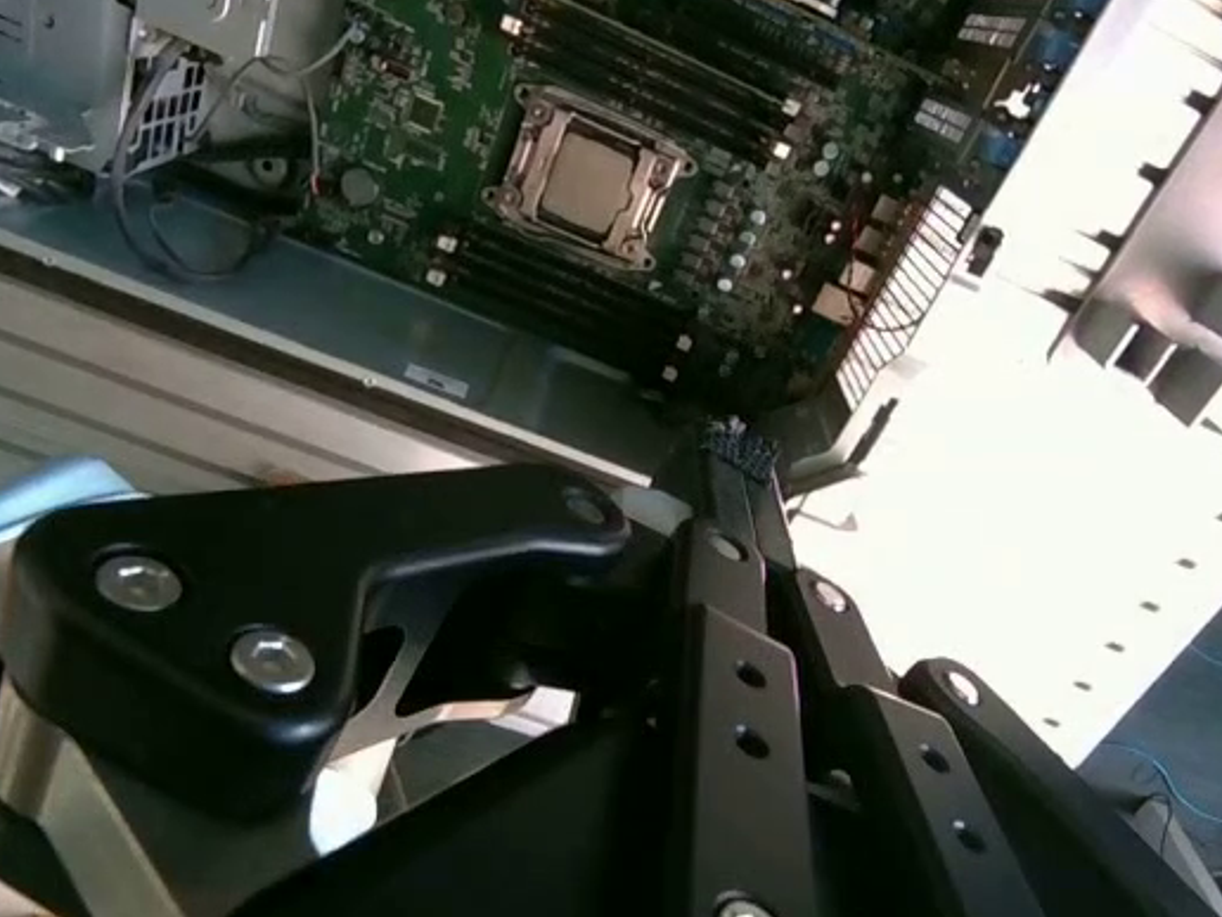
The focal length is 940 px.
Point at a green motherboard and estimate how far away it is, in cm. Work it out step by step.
Position in the image: (638, 169)
Endpoints: (338, 67), (910, 210)
Span in the image = sqrt((910 - 338)^2 + (210 - 67)^2) = 590 px
True span ≈ 30.8 cm
Depth = focal length * true span / span in the image = 940 * 30.8 / 590 = 49.1 cm
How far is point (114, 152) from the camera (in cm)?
41.4
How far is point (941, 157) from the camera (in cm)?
43.2
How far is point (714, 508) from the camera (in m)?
0.137
